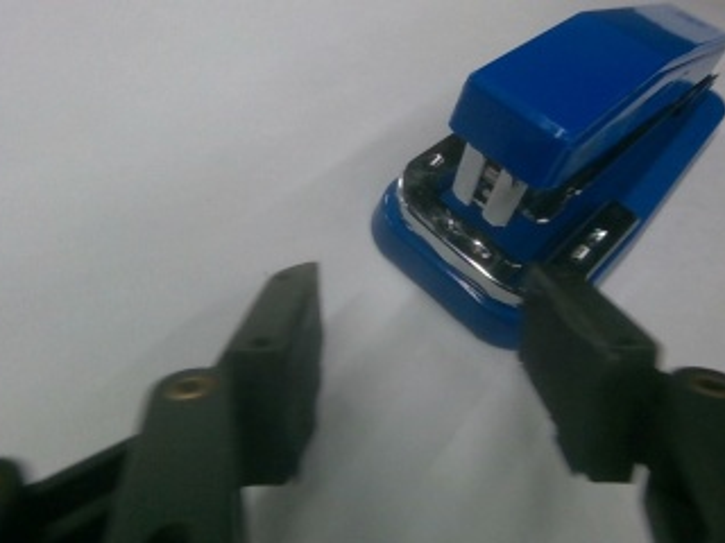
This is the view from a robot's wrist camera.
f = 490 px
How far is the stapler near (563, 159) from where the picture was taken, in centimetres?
About 9 cm
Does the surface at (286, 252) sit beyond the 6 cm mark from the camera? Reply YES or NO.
YES
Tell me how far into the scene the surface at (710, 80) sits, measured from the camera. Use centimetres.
About 16 cm
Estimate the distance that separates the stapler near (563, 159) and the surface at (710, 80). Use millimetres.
About 113 mm
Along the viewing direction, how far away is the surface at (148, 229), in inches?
About 5 in
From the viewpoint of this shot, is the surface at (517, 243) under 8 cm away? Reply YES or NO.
NO
